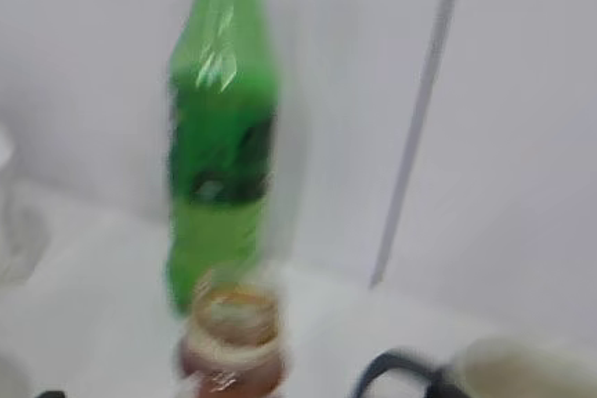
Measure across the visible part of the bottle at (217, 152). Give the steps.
Actual span ≈ 5.3 cm
Endpoints: (170, 152), (270, 153)
Apparent span = √((270 - 170)² + (153 - 152)²) = 100 px
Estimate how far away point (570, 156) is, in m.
0.375
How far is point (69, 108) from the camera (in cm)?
48.6
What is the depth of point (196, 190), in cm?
36.5
